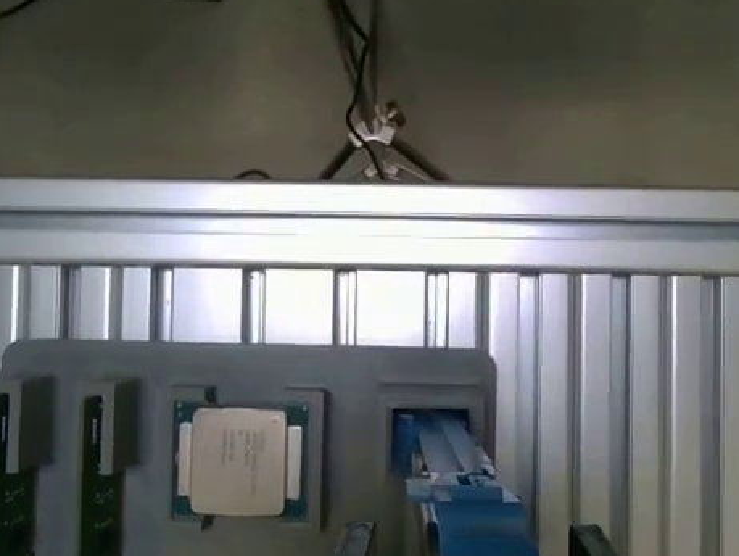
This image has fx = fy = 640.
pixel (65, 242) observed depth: 284 millimeters
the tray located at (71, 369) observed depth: 274 millimeters
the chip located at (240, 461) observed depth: 253 millimeters
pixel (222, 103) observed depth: 1130 millimeters
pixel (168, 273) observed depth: 282 millimeters
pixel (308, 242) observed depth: 278 millimeters
